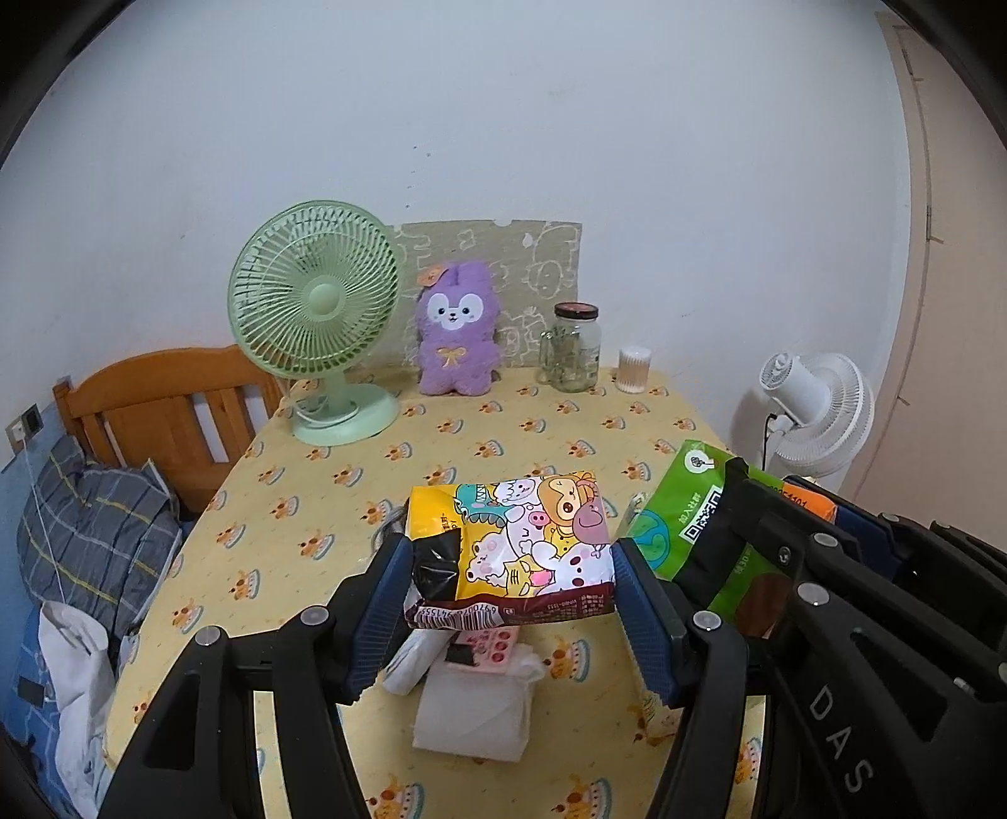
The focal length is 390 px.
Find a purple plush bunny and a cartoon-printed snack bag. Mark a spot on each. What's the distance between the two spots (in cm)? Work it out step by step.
Purple plush bunny: pixel (459, 308), depth ≈ 58.7 cm
Cartoon-printed snack bag: pixel (508, 552), depth ≈ 12.0 cm
Gap across the image ≈ 25.6 cm
Depth gap = 58.7 − 12.0 = 46.7 cm
Straight-line distance = √(gap across the image² + depth gap²) = √(25.6² + 46.7²) = 53.3 cm
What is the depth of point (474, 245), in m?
0.608
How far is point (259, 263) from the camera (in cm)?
31.9
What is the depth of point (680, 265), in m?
0.646
